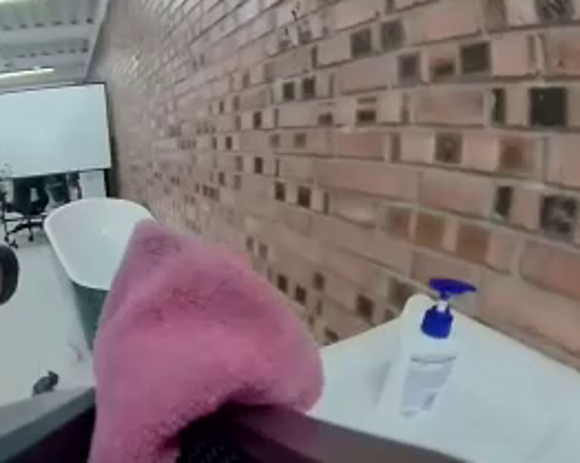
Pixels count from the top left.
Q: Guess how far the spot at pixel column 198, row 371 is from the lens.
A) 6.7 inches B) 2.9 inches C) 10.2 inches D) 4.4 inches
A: B) 2.9 inches
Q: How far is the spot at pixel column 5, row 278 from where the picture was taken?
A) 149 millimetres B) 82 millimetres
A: B) 82 millimetres
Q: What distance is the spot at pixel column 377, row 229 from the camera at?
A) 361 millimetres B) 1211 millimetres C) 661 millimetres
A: C) 661 millimetres
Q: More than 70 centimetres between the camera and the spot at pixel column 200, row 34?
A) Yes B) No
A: A) Yes
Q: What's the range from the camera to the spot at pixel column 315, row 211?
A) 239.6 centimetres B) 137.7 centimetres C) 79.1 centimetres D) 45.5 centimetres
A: C) 79.1 centimetres
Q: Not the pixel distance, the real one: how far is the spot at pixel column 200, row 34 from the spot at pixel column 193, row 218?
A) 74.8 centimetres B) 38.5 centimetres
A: A) 74.8 centimetres
